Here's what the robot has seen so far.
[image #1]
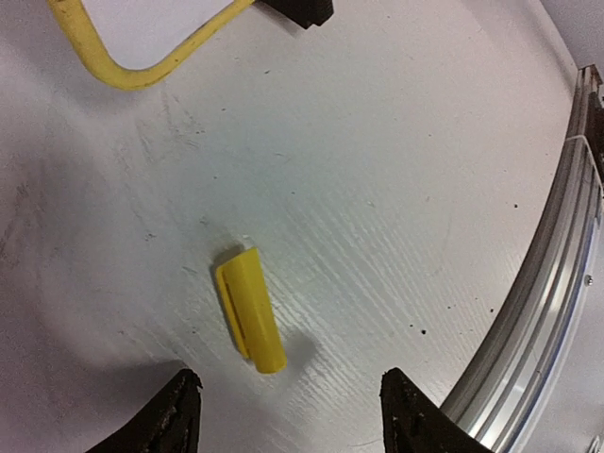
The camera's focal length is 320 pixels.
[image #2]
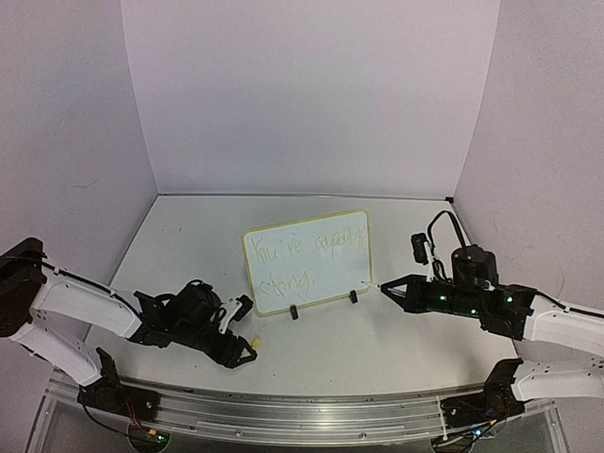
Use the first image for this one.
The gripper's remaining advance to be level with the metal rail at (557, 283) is 9 centimetres.
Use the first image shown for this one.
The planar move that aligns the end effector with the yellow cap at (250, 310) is 1 centimetre left and 2 centimetres up.
